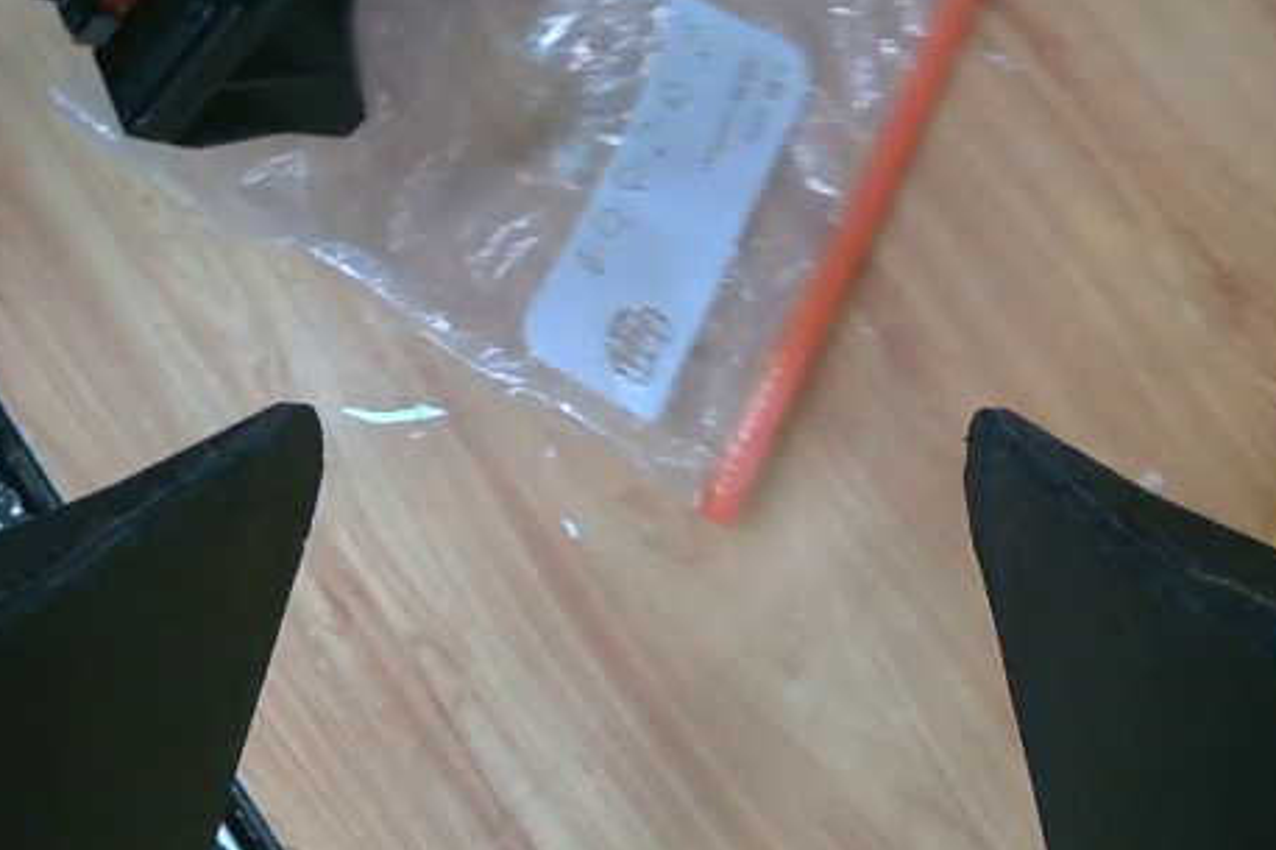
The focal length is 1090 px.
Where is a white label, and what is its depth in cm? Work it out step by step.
Location: (617, 316)
Endpoints: (584, 382), (747, 22)
Size in pixels = sqrt((747 - 584)**2 + (382 - 22)**2) = 395 px
Physical size ~ 13.8 cm
Depth = focal length * physical size / size in pixels = 1090 * 13.8 / 395 = 38.1 cm
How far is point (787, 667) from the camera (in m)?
0.353
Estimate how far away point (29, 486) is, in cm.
36.8
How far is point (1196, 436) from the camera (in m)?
0.358
